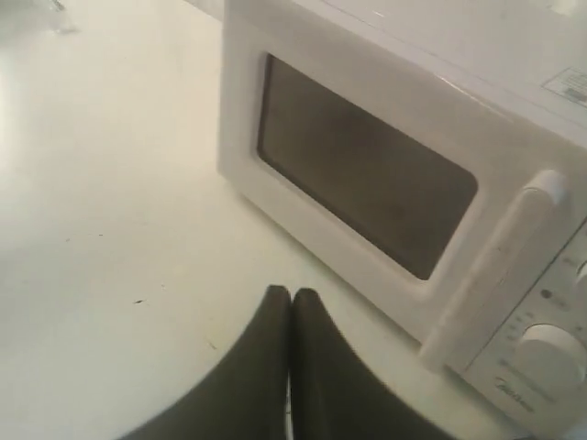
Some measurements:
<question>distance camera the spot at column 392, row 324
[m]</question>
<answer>0.467</answer>
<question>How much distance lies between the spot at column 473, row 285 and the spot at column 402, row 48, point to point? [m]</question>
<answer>0.183</answer>
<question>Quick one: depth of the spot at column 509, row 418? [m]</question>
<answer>0.411</answer>
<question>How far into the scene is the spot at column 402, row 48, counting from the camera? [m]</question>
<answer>0.343</answer>
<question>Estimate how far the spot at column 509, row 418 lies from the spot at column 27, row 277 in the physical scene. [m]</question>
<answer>0.471</answer>
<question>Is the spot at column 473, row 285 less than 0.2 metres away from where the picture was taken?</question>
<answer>no</answer>
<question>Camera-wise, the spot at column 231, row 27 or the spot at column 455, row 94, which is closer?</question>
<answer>spot at column 455, row 94</answer>
